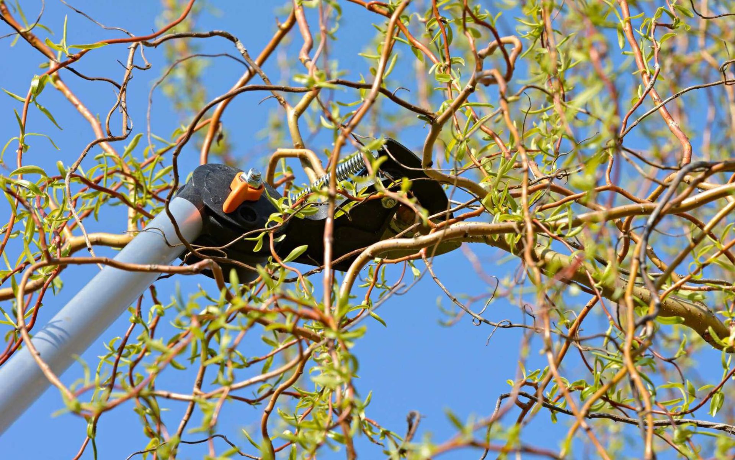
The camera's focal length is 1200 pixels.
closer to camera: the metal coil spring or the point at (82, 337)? point at (82, 337)
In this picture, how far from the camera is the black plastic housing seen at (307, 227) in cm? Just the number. 102
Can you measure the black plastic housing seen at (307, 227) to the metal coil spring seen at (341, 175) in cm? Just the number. 5
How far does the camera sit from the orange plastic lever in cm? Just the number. 98
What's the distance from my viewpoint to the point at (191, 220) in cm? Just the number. 97
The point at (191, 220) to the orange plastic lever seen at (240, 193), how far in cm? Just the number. 5
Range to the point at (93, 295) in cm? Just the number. 89
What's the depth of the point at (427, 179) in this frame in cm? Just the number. 100
